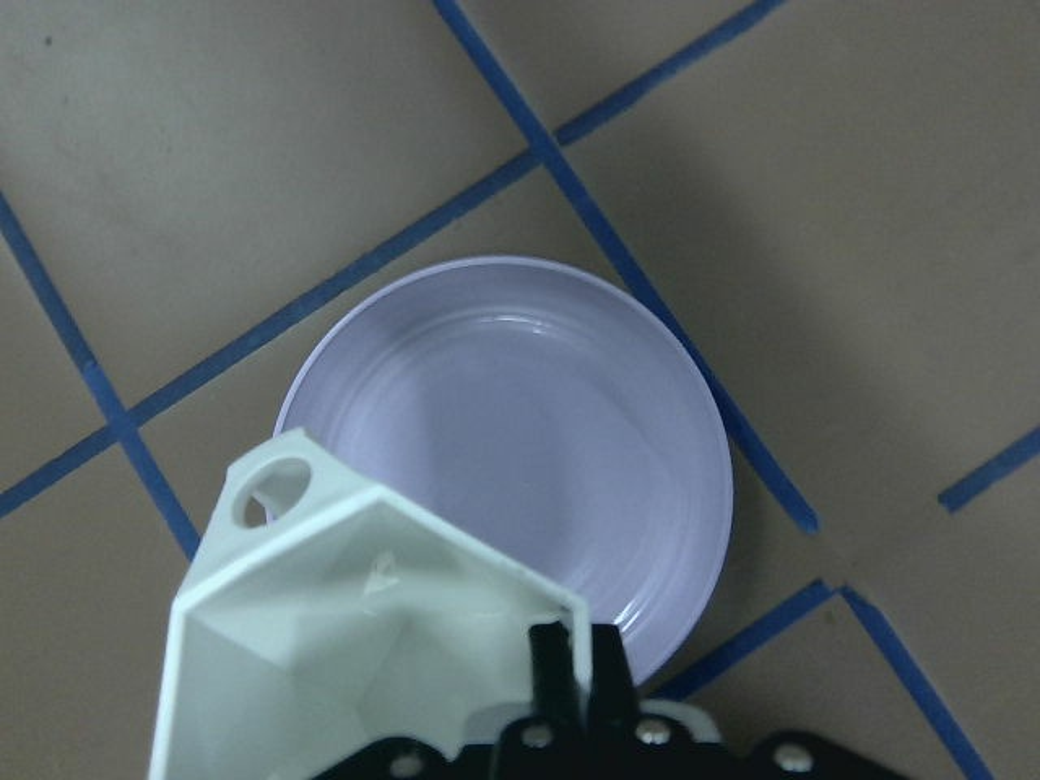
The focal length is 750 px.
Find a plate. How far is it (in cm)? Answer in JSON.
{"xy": [511, 390], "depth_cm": 34.3}
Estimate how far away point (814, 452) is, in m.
0.342
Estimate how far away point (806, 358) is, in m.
0.347
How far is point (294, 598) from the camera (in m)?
0.187
